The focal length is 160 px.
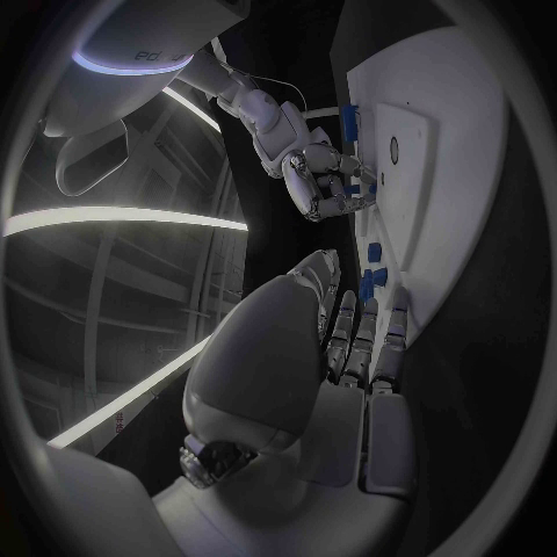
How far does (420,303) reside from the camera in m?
0.100

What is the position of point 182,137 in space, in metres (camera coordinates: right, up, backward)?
(-1.724, 1.972, -2.009)

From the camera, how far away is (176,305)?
245.9 centimetres

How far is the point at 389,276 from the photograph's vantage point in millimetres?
158

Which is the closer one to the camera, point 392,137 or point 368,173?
point 392,137

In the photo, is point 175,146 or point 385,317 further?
point 175,146

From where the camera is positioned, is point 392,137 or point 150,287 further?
point 150,287

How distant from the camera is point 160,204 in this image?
1.894 metres

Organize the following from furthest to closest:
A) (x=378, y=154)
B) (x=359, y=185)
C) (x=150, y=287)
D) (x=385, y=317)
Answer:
1. (x=150, y=287)
2. (x=359, y=185)
3. (x=385, y=317)
4. (x=378, y=154)

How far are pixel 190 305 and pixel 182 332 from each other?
1.791 feet

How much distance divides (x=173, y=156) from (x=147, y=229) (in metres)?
1.049

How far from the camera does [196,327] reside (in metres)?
2.689

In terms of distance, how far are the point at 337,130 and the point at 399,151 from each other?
4.434 ft

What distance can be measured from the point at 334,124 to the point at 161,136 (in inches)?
98.56

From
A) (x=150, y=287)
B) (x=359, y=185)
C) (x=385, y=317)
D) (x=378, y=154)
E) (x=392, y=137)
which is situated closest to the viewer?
(x=392, y=137)

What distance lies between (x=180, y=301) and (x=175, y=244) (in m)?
0.798

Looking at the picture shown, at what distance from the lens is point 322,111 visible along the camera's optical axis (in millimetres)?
1002

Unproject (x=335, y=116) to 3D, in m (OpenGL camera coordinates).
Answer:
(0.456, 1.081, -1.003)

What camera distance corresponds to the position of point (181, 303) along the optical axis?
2.545m

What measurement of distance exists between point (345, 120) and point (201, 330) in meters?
3.161

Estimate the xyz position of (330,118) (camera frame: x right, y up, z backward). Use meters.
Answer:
(0.408, 1.069, -1.023)

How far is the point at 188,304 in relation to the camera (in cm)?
261.6

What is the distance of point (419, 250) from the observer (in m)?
0.100
